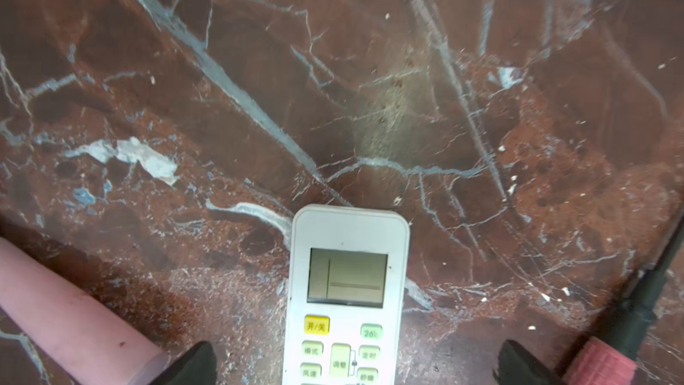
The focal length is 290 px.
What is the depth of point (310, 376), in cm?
14.7
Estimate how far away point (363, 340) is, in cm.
14.5
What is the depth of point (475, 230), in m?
0.15
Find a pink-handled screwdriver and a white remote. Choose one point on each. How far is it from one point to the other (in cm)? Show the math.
Pink-handled screwdriver: pixel (602, 369), depth ≈ 14.2 cm
White remote: pixel (350, 245), depth ≈ 14.2 cm
Difference across the image ≈ 13.6 cm
Depth difference = 14.2 − 14.2 = 0.0 cm
Total distance = √(difference across the image² + depth difference²) = √(13.6² + 0.0²) = 13.6 cm
